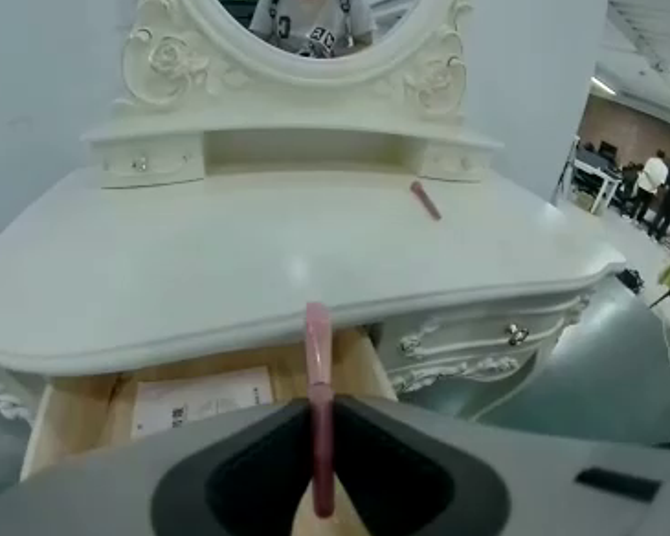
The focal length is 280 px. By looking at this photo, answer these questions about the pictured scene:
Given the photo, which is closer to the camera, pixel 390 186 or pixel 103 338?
pixel 103 338

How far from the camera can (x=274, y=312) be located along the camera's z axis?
0.206 meters

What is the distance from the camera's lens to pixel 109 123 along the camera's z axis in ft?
1.117

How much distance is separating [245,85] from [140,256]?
35.8 centimetres

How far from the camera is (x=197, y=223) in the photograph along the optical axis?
29.6 centimetres

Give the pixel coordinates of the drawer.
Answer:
[72,421]

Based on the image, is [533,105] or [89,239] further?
[533,105]

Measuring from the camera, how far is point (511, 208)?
1.479 ft

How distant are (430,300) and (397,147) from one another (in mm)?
411

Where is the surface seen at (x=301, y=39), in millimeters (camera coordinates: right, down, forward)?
(-55, -419, 417)

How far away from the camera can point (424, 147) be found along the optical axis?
477mm

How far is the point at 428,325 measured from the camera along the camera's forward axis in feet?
0.987

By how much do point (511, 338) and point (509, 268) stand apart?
115mm

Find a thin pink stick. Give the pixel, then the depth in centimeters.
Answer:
(316,360), 13.7 centimeters

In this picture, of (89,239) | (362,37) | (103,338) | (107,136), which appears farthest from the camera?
(362,37)

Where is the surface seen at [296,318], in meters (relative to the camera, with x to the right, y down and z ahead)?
(-0.029, 0.039, 0.209)

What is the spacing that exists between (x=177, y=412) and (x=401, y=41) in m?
0.683

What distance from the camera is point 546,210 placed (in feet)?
1.578

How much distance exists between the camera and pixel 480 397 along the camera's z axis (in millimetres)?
681
